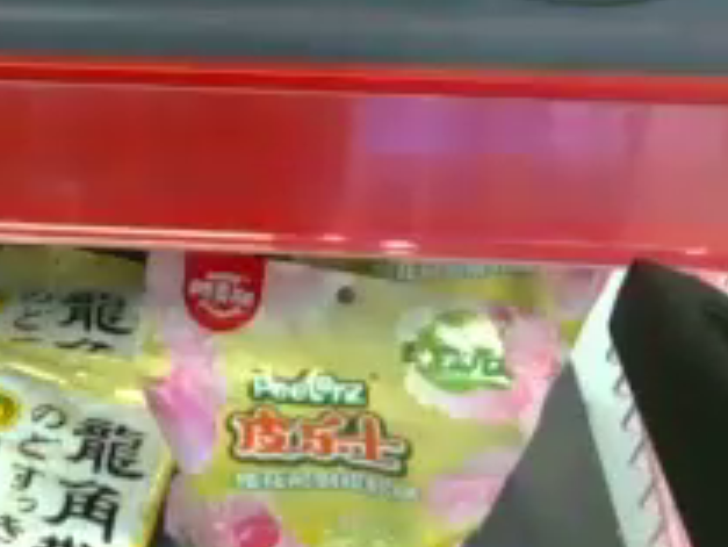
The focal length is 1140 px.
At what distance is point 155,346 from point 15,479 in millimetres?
150

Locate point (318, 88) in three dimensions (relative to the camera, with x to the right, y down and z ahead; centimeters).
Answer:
(-1.0, -3.7, 23.9)

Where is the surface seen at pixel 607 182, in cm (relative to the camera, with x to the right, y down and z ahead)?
(4.8, -1.8, 25.7)

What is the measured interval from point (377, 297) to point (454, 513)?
0.114 meters

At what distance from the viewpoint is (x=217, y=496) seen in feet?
1.785

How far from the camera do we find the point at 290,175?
246 mm

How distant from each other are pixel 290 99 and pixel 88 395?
434 millimetres

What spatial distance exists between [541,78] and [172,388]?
307 millimetres

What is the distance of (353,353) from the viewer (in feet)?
1.643

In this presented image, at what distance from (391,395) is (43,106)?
29.4 cm

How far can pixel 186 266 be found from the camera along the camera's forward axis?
50.2 centimetres

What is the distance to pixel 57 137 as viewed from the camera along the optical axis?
235 mm

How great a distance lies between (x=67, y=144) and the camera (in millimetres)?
236

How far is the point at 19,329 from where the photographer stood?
0.663 meters

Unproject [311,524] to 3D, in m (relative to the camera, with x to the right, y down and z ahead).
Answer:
(-0.026, 0.120, 0.549)

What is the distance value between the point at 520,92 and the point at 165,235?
0.077 metres

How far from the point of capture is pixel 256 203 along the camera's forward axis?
247 millimetres

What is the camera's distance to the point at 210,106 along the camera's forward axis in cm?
23.6
